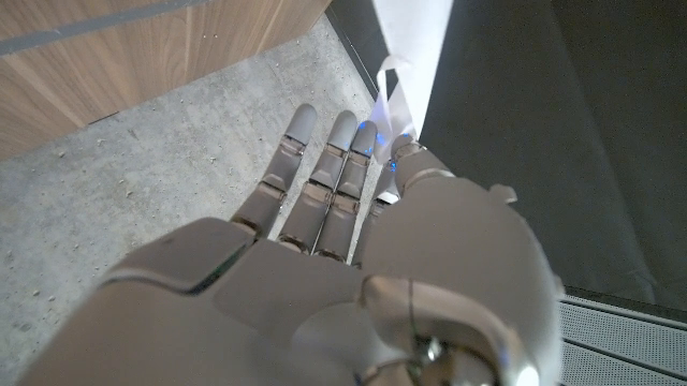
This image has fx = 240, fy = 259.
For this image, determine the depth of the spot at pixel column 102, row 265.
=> 39.1 centimetres.
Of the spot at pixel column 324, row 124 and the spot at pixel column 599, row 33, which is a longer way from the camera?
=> The spot at pixel column 324, row 124.
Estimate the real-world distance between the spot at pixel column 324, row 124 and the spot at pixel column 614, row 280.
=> 75.1 centimetres.
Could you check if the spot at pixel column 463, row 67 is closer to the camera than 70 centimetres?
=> Yes.
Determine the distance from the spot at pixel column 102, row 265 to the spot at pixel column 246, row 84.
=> 41.4 centimetres.
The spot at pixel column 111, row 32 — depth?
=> 26.2 centimetres.
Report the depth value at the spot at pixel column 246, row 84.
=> 54.4 centimetres.
